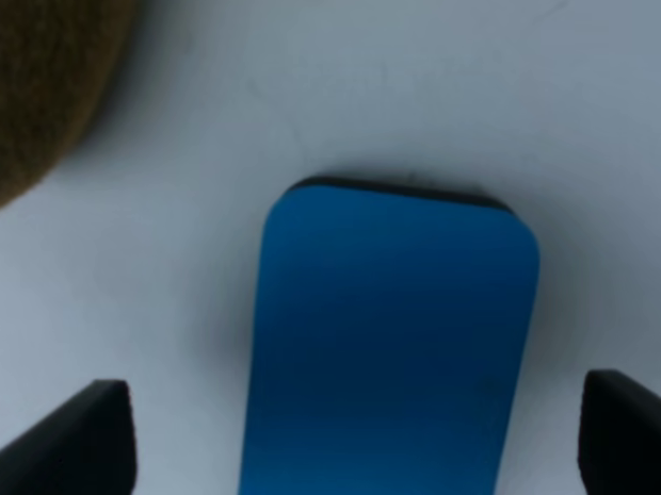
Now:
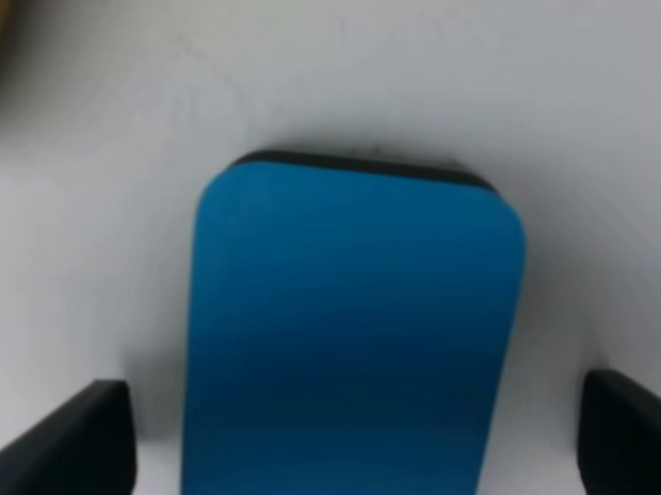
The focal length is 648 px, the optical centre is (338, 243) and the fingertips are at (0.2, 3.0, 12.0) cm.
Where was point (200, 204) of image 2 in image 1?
[267, 223]
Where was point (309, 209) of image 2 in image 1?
[356, 226]
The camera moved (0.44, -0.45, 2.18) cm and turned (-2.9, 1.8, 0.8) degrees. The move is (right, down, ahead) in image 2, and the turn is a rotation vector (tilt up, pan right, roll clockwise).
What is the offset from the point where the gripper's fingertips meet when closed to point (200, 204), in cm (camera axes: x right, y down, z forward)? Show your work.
Match in image 1: (267, 223)
Lens distortion: small
Corrected for the turn = (267, 223) rotated by (2.9, -1.8, -0.8) degrees = (246, 191)
Shift in x = 246 - 200 = 46 px
Pixels from centre = 246 - 338 = -92 px
Depth = (focal length × move right - pixels from centre × move ahead) / shift = (648 × 0.44 - (-92) × 2.18) / 46 = (285.12 - (-200.56)) / 46 = 485.68 / 46 = 10.6 cm
Right of the camera = (x - centre x) × depth / focal length = (200 - 338) × 10.6 / 648 = -2.3 cm
Down from the camera = (y - centre y) × depth / focal length = (204 - 243) × 10.6 / 648 = -0.6 cm
From the fingertips = (right, down, depth) - fingertips = (-2.3, -0.6, 10.6) - (0.2, 3.0, 12.0) = (-2.5, -3.6, -1.4) cm
Would closing now pinch that exact spot? no
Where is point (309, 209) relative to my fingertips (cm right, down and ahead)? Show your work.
Match in image 1: (356, 226)
Lens distortion: small
Corrected for the turn = (356, 226) rotated by (2.9, -1.8, -0.8) degrees = (335, 193)
Shift in x = 335 - 309 = 26 px
Pixels from centre = 335 - 338 = -3 px
Depth = (focal length × move right - pixels from centre × move ahead) / shift = (648 × 0.44 - (-3) × 2.18) / 26 = (285.12 - (-6.54)) / 26 = 291.66 / 26 = 11.2 cm
Right of the camera = (x - centre x) × depth / focal length = (309 - 338) × 11.2 / 648 = -0.5 cm
Down from the camera = (y - centre y) × depth / focal length = (209 - 243) × 11.2 / 648 = -0.6 cm
From the fingertips = (right, down, depth) - fingertips = (-0.5, -0.6, 11.2) - (0.2, 3.0, 12.0) = (-0.7, -3.6, -0.8) cm
Would closing now pinch that exact spot? no
